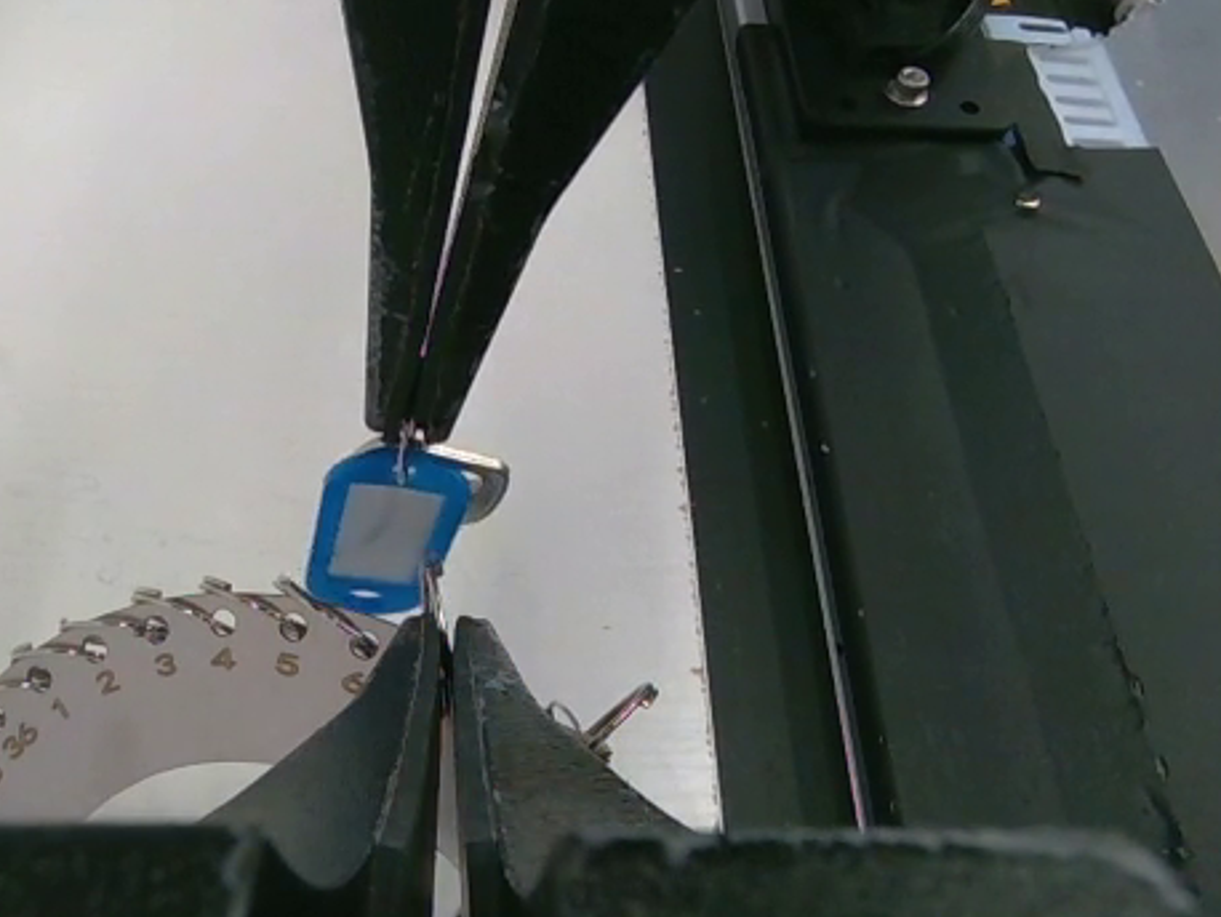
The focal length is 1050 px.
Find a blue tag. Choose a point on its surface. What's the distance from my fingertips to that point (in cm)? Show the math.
Where the fingertips would meet: at (444, 643), depth ≈ 14.9 cm
Blue tag: at (393, 513), depth ≈ 14.7 cm
Ahead = object depth - fingertip depth = 14.7 - 14.9 = -0.2 cm
Right of the fingertips ≈ -0.7 cm
Down from the fingertips ≈ -1.9 cm
Straight-line distance = √(ahead² + right² + down²) = √((-0.2)² + (-0.7)² + (-1.9)²) = 2.0 cm
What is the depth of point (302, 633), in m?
0.15
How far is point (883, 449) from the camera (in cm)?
27.7
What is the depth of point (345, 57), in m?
0.35
